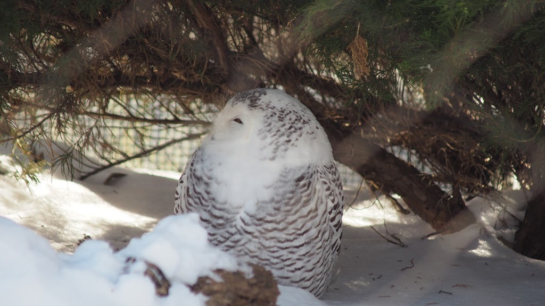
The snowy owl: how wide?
Roughly 0.31 metres

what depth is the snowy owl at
Roughly 1.27 metres

